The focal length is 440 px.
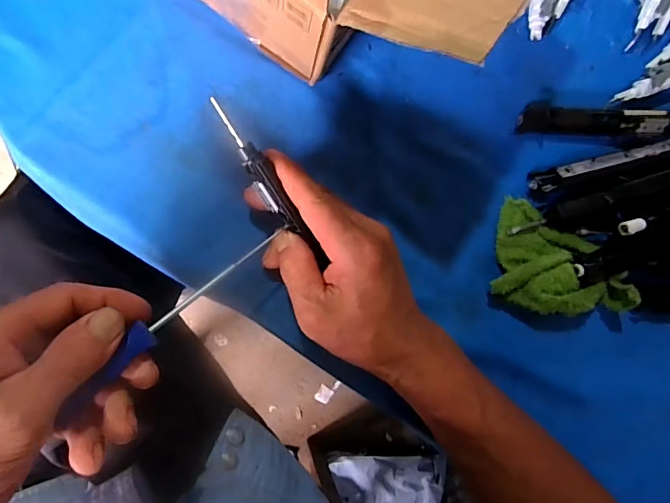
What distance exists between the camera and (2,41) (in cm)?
29.3

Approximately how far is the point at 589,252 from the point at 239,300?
26.4 centimetres

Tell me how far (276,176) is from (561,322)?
0.255m

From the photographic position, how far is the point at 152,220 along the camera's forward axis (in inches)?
12.40

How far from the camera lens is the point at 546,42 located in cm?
37.1

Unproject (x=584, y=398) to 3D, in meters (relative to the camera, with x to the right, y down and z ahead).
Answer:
(0.198, 0.117, 0.366)

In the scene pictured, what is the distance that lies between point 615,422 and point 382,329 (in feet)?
0.779

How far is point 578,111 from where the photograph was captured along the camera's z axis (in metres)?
0.351

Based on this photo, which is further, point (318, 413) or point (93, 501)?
point (318, 413)

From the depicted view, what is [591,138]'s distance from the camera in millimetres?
372

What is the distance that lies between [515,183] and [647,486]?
0.262m

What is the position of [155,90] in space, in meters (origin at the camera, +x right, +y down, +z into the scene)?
(-0.129, -0.116, 0.313)

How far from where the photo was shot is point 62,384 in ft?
0.679

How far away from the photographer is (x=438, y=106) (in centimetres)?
34.5

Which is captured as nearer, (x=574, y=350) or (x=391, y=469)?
(x=574, y=350)

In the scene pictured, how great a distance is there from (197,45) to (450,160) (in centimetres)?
20.7

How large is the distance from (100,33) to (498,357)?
0.376 metres

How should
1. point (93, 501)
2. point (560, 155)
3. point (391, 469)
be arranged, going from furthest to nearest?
point (391, 469)
point (560, 155)
point (93, 501)

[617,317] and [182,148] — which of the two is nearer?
[182,148]

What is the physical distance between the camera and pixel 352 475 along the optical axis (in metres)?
0.934

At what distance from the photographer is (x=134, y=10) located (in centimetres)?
31.0

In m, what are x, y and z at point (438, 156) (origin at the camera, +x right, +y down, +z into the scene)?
(0.078, -0.072, 0.344)

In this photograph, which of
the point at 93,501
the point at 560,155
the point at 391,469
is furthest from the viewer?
the point at 391,469
